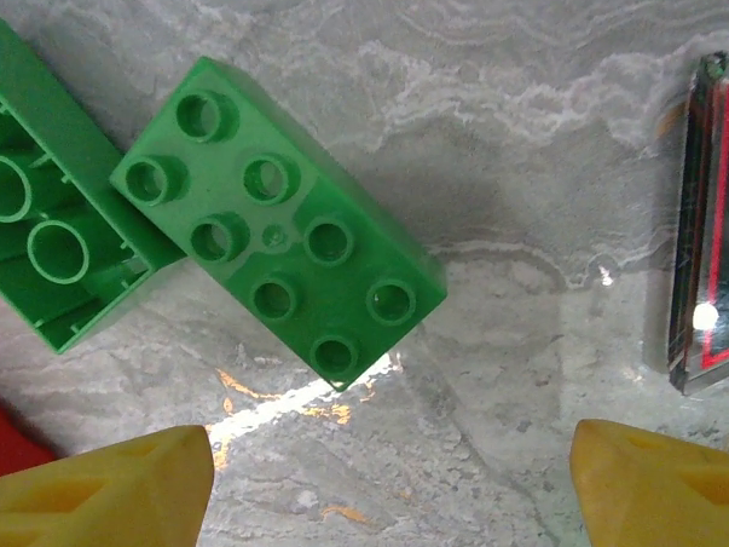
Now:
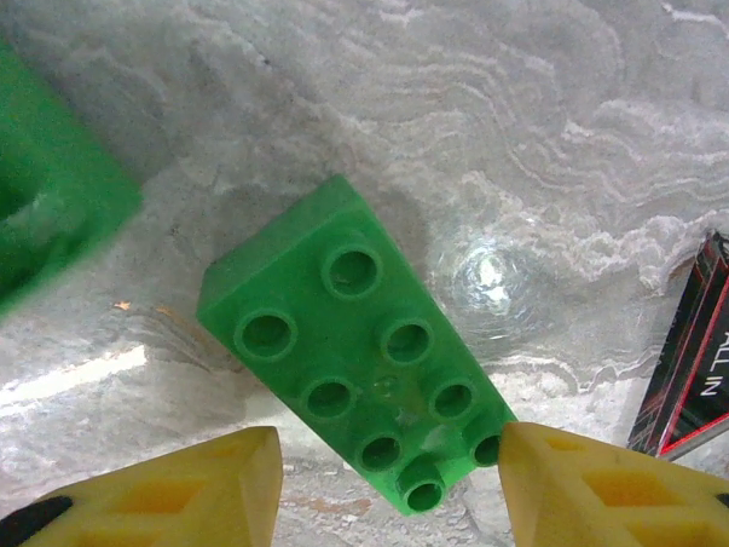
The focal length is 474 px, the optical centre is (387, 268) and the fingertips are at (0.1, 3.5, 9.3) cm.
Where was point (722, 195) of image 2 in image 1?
[706, 14]
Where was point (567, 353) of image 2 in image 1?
[538, 237]
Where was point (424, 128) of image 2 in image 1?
[312, 10]
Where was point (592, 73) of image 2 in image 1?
out of view
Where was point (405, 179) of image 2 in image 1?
[305, 61]
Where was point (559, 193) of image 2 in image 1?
[470, 48]
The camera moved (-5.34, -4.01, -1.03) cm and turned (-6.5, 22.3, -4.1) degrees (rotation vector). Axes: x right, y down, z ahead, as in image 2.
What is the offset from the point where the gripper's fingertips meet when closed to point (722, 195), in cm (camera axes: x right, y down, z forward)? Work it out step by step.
Same point in image 1: (706, 14)
Lens distortion: small
Corrected for the turn = (706, 14) rotated by (6.5, -22.3, 4.1) degrees = (512, 5)
Disparity in x = 512 - 722 = -210 px
Pixels from centre = 512 - 387 = 125 px
Depth = (focal length × move right - pixels from centre × move ahead) / disparity = (474 × (-5.34) - 125 × (-1.03)) / (-210) = (-2531.16 - (-128.75)) / (-210) = -2402.41 / (-210) = 11.4 cm
Right of the camera = (x - centre x) × depth / focal length = (722 - 387) × 11.4 / 474 = 8.1 cm
Down from the camera = (y - centre y) × depth / focal length = (195 - 268) × 11.4 / 474 = -1.8 cm
From the fingertips = (right, down, depth) - fingertips = (8.1, -1.8, 11.4) - (0.1, 3.5, 9.3) = (8.0, -5.3, 2.1) cm
Between the fingers? no
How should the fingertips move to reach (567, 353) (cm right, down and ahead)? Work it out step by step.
Same point in image 1: (538, 237)
Lens distortion: small
Corrected for the turn = (538, 237) rotated by (6.5, -22.3, 4.1) degrees = (353, 188)
Disparity in x = 353 - 567 = -214 px
Pixels from centre = 353 - 387 = -34 px
Depth = (focal length × move right - pixels from centre × move ahead) / disparity = (474 × (-5.34) - (-34) × (-1.03)) / (-214) = (-2531.16 - 35.02) / (-214) = -2566.18 / (-214) = 12.0 cm
Right of the camera = (x - centre x) × depth / focal length = (567 - 387) × 12.0 / 474 = 4.6 cm
Down from the camera = (y - centre y) × depth / focal length = (353 - 268) × 12.0 / 474 = 2.2 cm
From the fingertips = (right, down, depth) - fingertips = (4.6, 2.2, 12.0) - (0.1, 3.5, 9.3) = (4.5, -1.3, 2.7) cm
Between the fingers? no
